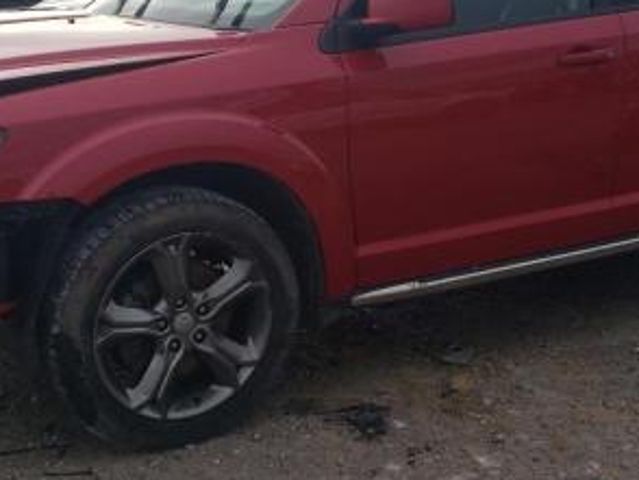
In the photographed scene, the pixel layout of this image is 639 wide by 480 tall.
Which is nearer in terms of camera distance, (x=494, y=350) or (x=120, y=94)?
(x=120, y=94)

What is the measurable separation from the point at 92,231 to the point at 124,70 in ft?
1.63

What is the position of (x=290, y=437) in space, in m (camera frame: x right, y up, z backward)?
(-0.09, -0.64, -3.69)

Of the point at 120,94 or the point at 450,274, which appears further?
the point at 450,274

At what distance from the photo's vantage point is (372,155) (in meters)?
3.75

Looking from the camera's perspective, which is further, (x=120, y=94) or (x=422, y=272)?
(x=422, y=272)

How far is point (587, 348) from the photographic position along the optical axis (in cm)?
444

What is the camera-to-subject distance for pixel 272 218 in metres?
3.76

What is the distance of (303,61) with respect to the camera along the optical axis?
3634 mm

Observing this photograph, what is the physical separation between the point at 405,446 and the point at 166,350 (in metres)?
0.82

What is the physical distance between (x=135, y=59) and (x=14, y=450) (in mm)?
1292

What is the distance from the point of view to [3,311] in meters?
3.36

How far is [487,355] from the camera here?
4380mm

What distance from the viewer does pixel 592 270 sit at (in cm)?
545

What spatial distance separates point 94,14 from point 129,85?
4.37 ft

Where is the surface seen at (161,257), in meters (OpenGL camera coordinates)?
(-0.48, -0.05, -3.46)

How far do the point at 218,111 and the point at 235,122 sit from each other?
0.21 ft

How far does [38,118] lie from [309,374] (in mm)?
1487

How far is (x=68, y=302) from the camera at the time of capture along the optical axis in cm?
333

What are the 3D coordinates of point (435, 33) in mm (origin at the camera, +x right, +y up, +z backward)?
(399, 708, -3856)

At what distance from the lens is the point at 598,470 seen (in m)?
3.47
